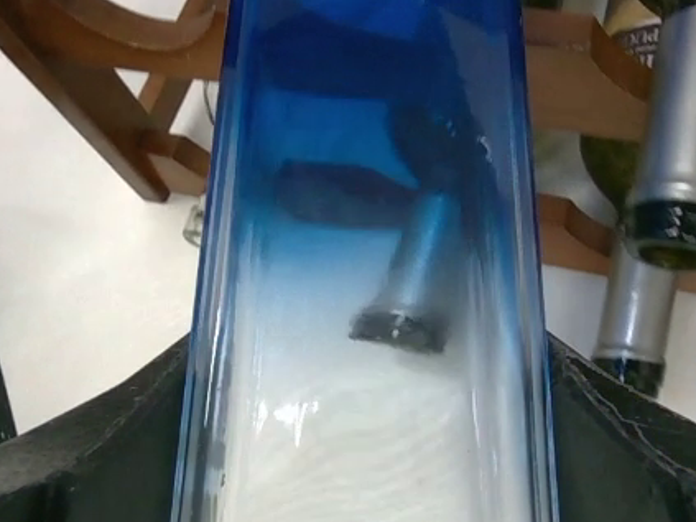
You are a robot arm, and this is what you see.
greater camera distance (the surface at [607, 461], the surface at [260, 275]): surface at [260, 275]
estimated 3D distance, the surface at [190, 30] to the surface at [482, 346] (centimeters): 18.6
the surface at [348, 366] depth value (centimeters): 11.4
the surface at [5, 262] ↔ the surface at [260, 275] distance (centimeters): 33.5
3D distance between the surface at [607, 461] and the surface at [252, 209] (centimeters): 6.9
